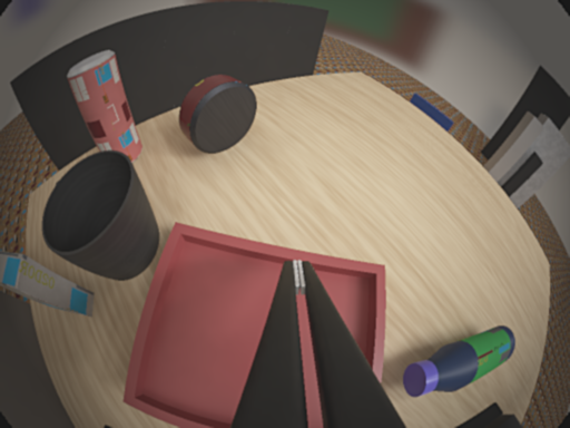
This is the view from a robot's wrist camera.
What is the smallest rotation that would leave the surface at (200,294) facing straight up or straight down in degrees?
0
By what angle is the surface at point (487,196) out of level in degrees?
0
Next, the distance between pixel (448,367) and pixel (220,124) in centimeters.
30.0
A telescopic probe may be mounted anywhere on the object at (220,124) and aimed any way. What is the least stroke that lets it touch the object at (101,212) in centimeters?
6.8
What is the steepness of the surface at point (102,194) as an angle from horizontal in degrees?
84
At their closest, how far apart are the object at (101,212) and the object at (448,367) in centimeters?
22.5
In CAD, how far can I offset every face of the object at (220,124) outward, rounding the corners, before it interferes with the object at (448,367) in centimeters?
27.5
